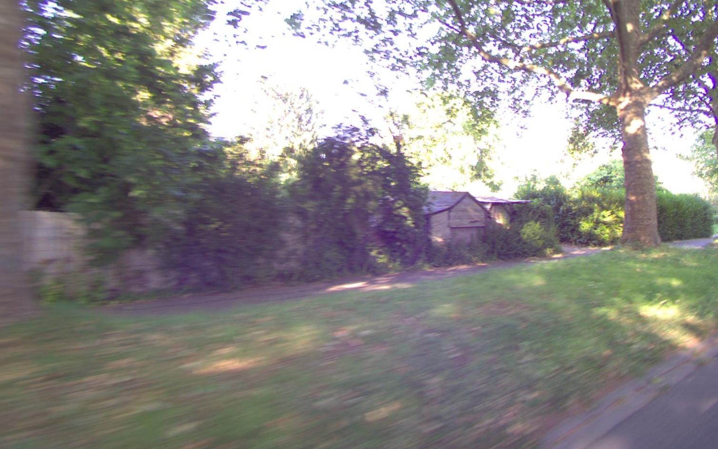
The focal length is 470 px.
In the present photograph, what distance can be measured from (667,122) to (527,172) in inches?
319

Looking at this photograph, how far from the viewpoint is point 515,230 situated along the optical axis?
706 inches

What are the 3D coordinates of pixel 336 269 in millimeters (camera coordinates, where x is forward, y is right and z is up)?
(12849, -604, -1143)

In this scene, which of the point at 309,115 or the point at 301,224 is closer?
the point at 301,224

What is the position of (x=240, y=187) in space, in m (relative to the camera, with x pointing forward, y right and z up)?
(10.77, -2.68, 0.82)

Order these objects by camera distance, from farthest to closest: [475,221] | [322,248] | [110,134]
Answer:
[475,221] > [322,248] > [110,134]

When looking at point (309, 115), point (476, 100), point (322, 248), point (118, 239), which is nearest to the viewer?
point (118, 239)

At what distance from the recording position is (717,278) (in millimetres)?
7973

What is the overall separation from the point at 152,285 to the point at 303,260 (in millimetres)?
3690

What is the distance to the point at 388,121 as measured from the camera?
15287mm

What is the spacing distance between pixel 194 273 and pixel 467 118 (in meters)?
13.2

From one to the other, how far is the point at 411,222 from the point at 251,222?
223 inches

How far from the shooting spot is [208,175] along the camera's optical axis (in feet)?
37.4

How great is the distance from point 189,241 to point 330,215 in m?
3.43

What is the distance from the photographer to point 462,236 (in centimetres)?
1604

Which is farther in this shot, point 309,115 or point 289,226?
point 309,115

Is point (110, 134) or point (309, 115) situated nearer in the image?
point (110, 134)

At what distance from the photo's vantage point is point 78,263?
30.3 feet

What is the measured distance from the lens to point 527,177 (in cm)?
3029

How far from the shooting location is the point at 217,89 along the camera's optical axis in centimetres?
1025

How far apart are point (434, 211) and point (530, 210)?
19.1ft

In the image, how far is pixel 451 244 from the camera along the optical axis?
15.6 m

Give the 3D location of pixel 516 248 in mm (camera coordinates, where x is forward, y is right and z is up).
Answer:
(17409, 5803, -848)
